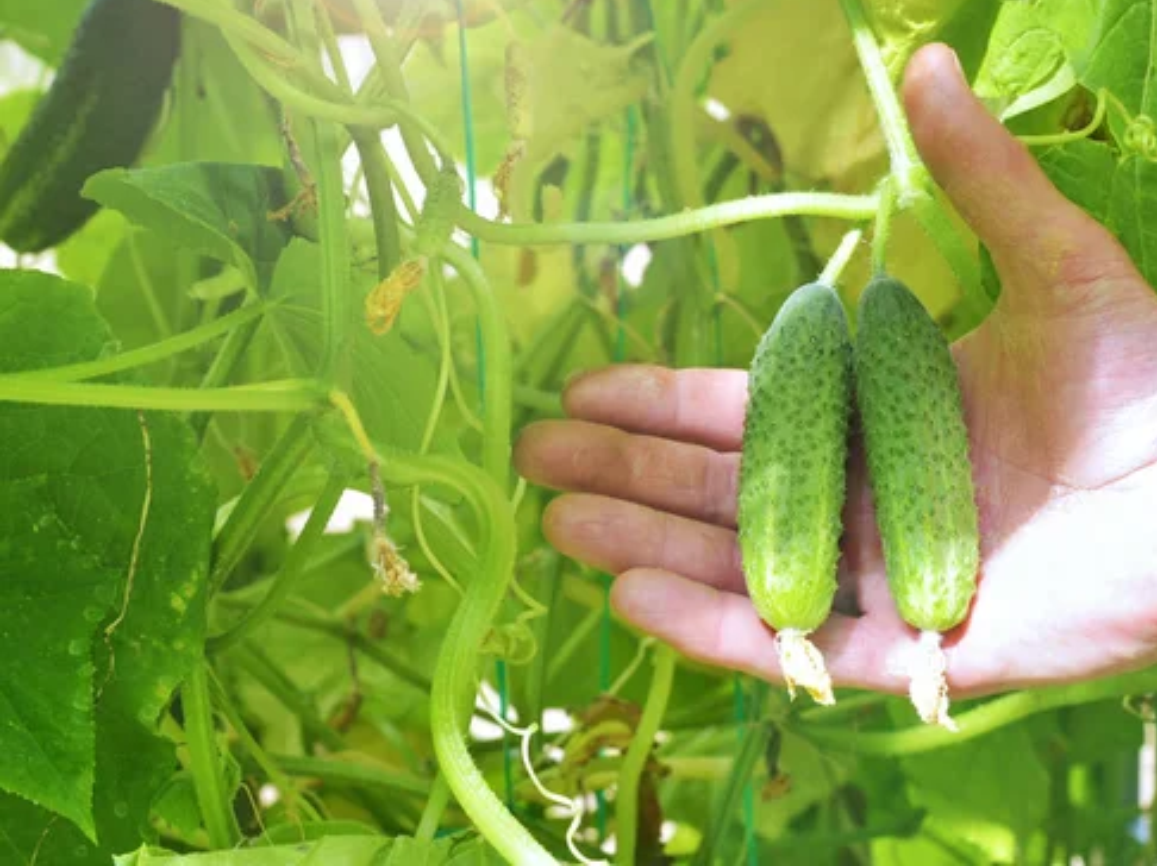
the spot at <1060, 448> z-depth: 61.2 centimetres.
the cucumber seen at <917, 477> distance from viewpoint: 57.6 centimetres.
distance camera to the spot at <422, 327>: 62.4 centimetres.
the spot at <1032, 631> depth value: 60.9 centimetres.
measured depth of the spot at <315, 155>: 56.2 centimetres.
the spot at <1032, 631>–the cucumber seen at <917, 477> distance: 6.1 centimetres.
